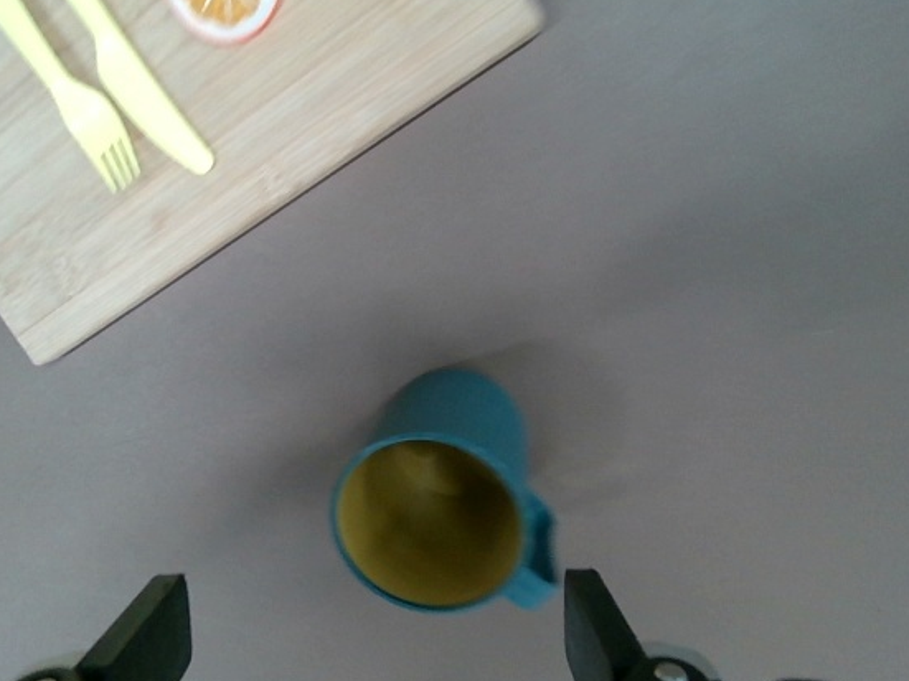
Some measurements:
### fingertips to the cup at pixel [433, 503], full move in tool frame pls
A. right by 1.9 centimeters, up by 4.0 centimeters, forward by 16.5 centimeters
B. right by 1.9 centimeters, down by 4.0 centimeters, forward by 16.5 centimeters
B

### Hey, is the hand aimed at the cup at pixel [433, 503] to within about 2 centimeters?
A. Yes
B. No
B

